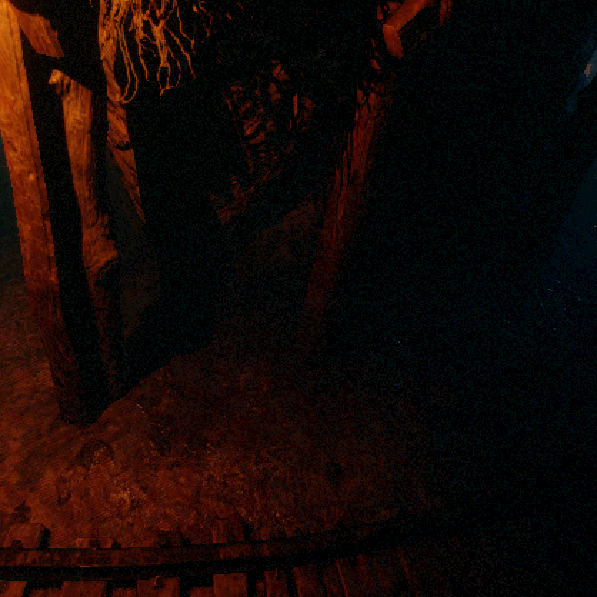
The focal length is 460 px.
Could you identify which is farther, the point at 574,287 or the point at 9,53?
the point at 574,287

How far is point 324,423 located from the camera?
3.66 metres

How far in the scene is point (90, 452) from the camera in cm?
319

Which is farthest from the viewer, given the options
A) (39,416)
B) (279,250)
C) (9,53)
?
(279,250)

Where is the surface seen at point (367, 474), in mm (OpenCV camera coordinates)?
(461, 1210, 3428)

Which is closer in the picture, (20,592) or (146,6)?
(146,6)

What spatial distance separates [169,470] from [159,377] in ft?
2.53

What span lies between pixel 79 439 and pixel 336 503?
1.84m

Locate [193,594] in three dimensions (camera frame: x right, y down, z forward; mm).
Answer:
(-626, 1687, 2816)

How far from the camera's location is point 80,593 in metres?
2.59

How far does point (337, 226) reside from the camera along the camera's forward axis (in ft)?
10.6

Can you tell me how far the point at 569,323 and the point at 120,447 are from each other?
4.64 metres

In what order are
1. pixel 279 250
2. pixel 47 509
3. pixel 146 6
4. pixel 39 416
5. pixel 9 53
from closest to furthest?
pixel 9 53, pixel 146 6, pixel 47 509, pixel 39 416, pixel 279 250

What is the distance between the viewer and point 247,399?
3868 millimetres

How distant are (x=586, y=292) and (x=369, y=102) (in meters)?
4.35

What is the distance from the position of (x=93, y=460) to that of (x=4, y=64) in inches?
99.2

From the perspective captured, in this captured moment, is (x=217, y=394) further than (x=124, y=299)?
No

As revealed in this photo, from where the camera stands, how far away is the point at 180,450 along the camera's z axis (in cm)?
342

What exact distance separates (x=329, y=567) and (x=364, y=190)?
2.35 m

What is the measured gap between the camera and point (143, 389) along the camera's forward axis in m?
3.63

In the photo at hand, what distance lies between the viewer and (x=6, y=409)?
3.41 metres

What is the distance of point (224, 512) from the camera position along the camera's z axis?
316 centimetres

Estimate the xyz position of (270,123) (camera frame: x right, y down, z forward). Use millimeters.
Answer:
(-199, -1202, 2993)
